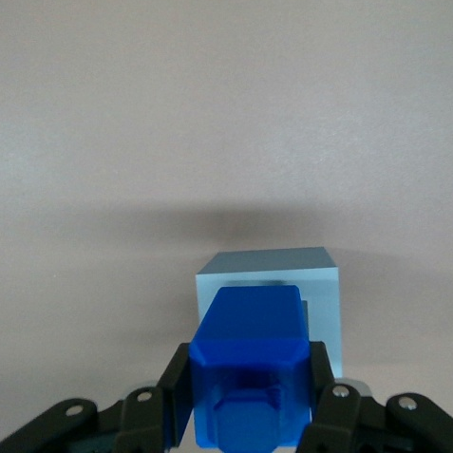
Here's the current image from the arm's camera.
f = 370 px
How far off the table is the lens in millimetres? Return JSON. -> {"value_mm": 304}
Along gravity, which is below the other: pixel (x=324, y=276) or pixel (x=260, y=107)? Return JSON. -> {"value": "pixel (x=260, y=107)"}
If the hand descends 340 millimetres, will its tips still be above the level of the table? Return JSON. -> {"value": false}
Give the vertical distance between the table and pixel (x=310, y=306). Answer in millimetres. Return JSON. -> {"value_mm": 77}
